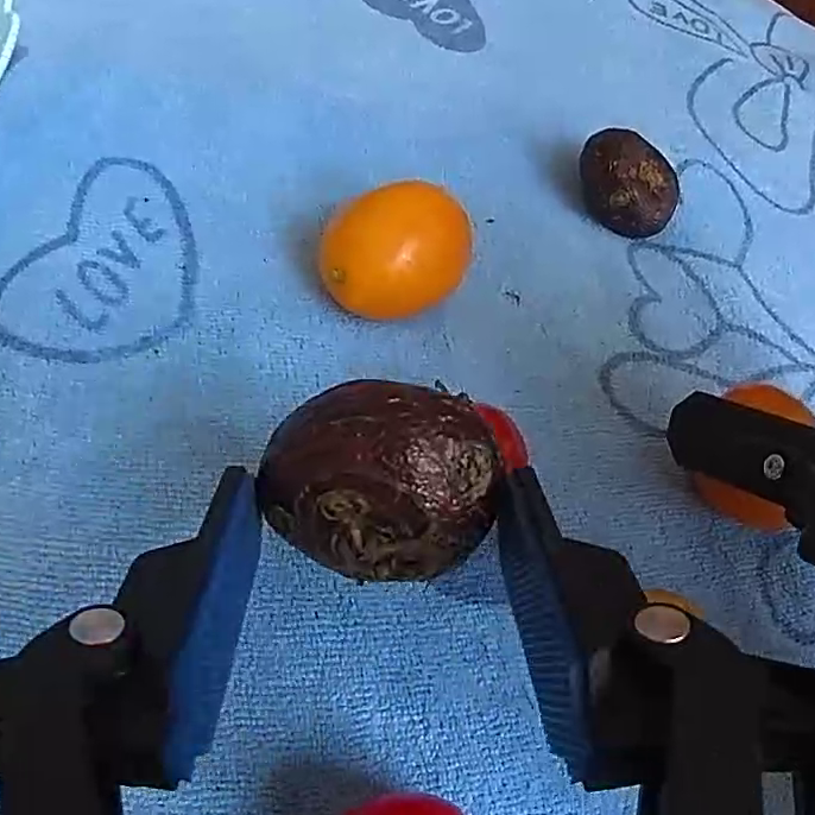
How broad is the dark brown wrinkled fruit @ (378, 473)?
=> 3.8 centimeters.
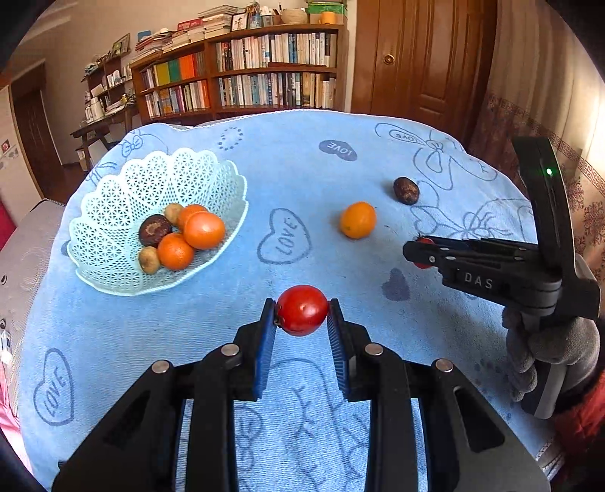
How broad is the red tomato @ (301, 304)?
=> 2.5 centimeters.
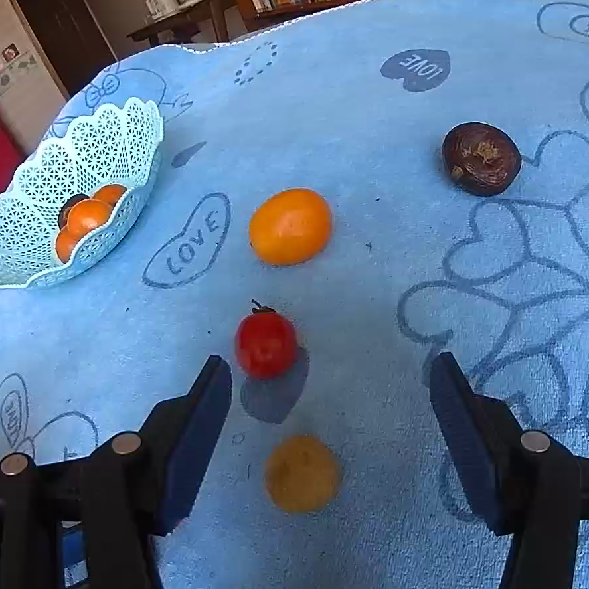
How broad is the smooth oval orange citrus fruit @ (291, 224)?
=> 4.5 centimeters.
